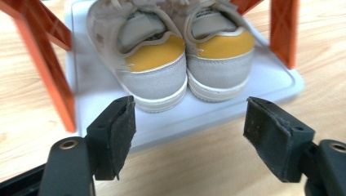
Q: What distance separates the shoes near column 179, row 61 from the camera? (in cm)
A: 13.7
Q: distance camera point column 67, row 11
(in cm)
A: 25.2
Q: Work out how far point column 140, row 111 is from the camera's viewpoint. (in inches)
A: 6.6
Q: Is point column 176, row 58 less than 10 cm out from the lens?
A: Nope.
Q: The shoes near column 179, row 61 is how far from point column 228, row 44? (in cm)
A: 3.7
